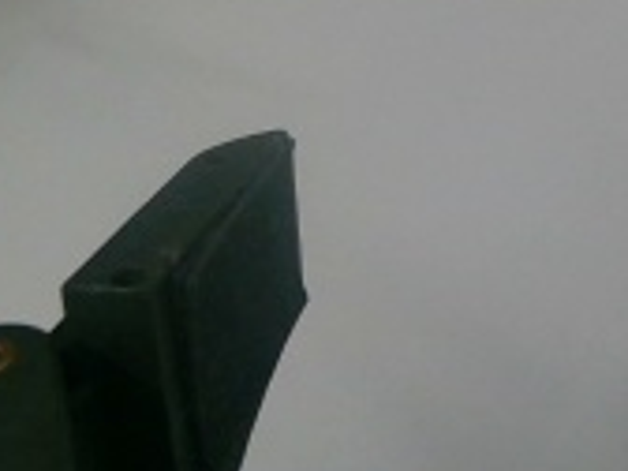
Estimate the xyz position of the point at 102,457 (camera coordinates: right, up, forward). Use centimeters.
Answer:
(-1.7, -1.8, 7.5)

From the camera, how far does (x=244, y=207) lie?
0.084 metres

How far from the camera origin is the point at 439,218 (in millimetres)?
209

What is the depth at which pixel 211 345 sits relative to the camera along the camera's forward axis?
0.078 m

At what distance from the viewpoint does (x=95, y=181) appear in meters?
0.264

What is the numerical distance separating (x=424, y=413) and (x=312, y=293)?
45 mm

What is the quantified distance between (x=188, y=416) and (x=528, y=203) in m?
0.145

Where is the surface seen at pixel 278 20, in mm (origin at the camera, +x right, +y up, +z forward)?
(-12, 77, 296)

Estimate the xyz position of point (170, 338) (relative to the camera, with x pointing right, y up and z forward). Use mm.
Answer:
(-11, -8, 72)

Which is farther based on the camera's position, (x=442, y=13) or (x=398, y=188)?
(x=442, y=13)

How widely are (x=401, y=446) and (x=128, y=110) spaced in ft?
0.528

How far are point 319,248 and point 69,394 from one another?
0.472 ft

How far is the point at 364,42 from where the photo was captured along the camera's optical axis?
0.272 metres

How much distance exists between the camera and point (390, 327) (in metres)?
0.192

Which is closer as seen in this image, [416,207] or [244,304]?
[244,304]

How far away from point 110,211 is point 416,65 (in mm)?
100

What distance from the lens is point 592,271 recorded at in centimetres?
18.3

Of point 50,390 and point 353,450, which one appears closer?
point 50,390

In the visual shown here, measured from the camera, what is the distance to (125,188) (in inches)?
10.15

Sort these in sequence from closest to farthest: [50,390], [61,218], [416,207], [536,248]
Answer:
[50,390] < [536,248] < [416,207] < [61,218]

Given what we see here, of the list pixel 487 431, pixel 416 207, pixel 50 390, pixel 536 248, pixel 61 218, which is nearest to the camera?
pixel 50 390

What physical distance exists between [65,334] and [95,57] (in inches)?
10.12

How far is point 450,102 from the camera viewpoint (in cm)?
23.8
